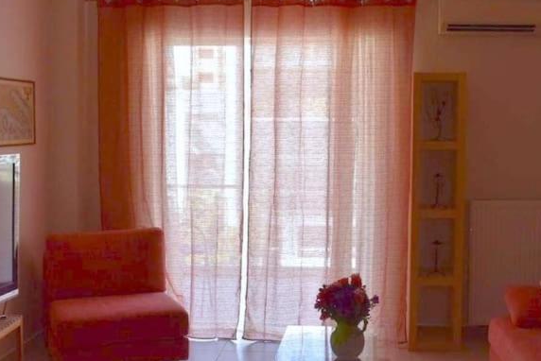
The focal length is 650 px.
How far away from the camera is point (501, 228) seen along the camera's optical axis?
4429mm

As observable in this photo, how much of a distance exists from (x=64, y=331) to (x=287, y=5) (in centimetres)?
247

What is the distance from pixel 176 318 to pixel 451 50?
2.55m

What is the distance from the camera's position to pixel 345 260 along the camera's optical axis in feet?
14.8

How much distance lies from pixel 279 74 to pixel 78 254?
1753 mm

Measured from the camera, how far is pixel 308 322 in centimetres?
459

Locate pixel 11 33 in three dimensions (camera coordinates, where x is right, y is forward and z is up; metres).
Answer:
(-1.62, 4.22, 0.93)

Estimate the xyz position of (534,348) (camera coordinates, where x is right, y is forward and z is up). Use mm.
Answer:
(1316, 3191, -836)

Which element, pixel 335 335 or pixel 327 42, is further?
pixel 327 42

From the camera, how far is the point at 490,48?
442 centimetres

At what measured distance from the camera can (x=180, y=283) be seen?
185 inches

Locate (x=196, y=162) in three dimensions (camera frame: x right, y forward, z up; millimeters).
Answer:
(-509, 4592, 130)

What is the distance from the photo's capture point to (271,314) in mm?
4627

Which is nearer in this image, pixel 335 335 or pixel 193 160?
pixel 335 335

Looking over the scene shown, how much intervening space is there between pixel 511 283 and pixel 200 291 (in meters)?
2.17

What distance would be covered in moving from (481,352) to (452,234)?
0.81m

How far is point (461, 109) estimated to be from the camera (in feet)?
13.6

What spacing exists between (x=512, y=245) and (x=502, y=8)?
162 cm

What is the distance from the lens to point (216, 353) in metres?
4.42

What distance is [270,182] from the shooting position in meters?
4.54
